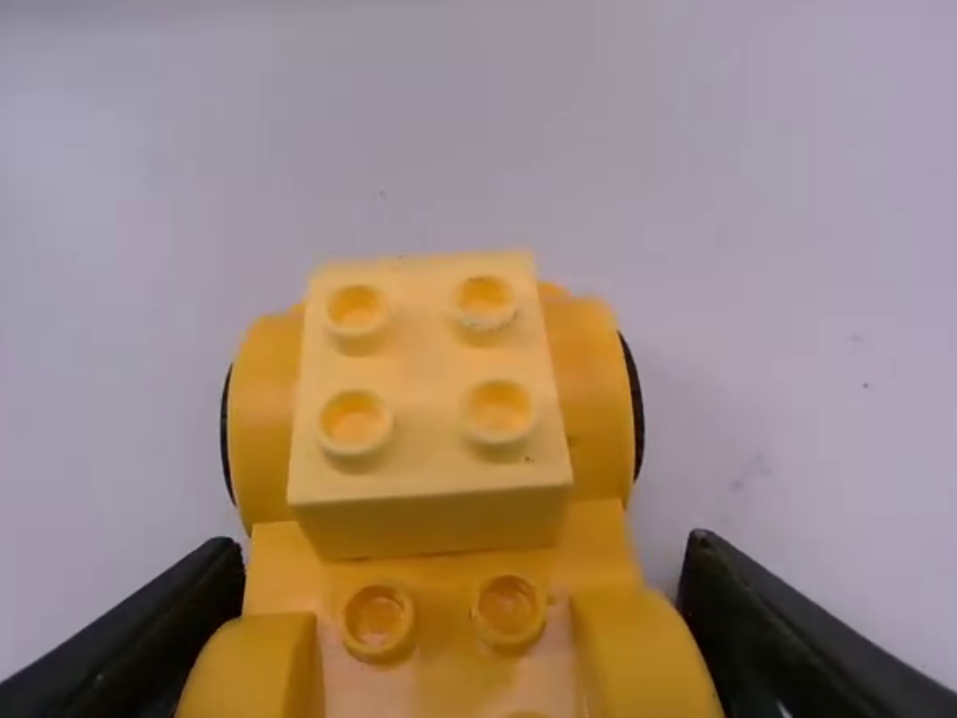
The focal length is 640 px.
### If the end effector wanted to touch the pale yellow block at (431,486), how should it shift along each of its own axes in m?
left by 0.003, then up by 0.027, then back by 0.014

